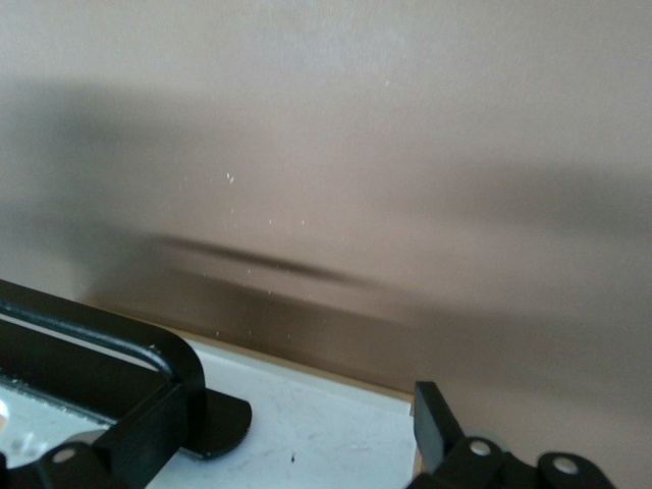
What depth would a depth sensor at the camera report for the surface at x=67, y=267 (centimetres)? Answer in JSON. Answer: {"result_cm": 36.8}
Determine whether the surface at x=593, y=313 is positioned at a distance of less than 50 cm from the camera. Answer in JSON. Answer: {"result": true}
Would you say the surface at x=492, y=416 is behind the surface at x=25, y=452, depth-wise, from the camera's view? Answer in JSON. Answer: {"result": true}
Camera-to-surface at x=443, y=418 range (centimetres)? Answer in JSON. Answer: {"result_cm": 12.0}
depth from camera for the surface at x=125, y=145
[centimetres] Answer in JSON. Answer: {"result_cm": 30.3}
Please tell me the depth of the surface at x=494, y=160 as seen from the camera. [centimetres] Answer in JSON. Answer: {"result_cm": 22.7}
